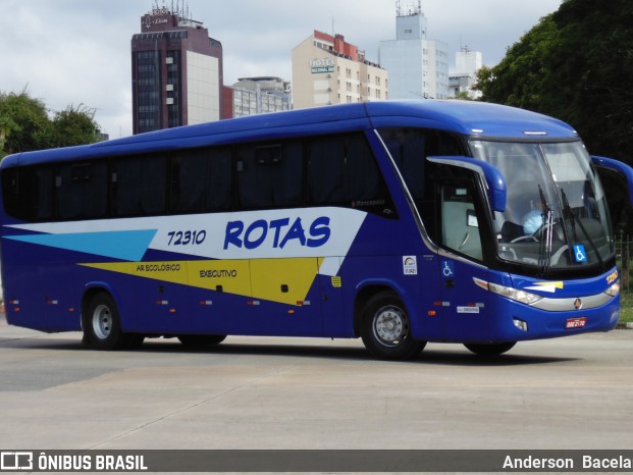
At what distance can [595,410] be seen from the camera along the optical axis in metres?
11.7

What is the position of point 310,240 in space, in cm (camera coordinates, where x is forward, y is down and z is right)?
(1869, 4, -9)

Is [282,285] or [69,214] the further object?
[69,214]

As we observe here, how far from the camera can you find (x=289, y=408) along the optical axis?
12477 millimetres

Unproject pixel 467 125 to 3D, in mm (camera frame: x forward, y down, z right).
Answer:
(16605, -1469, 1986)

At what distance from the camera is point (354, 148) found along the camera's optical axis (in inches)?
707

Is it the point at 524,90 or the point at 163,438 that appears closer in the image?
the point at 163,438

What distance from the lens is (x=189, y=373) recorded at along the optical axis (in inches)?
658

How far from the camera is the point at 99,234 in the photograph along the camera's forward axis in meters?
22.4

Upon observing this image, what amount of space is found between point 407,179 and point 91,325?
8041mm

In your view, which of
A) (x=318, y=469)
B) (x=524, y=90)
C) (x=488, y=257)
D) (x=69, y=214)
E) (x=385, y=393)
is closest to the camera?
(x=318, y=469)

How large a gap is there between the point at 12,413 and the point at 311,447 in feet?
13.8

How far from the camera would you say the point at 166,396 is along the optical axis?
1397cm

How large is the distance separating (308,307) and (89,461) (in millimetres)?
9289

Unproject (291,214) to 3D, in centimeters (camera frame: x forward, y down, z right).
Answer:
(1892, -34, -38)

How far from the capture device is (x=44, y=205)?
76.9ft

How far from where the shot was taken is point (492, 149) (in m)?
16.6

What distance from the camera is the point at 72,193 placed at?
75.1 ft

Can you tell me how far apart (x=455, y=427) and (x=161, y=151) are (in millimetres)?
11541

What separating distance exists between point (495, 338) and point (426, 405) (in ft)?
13.7

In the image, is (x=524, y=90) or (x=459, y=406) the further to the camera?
(x=524, y=90)

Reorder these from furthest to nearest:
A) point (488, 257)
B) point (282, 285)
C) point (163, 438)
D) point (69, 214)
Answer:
point (69, 214) > point (282, 285) > point (488, 257) > point (163, 438)

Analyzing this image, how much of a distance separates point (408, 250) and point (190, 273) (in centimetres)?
492
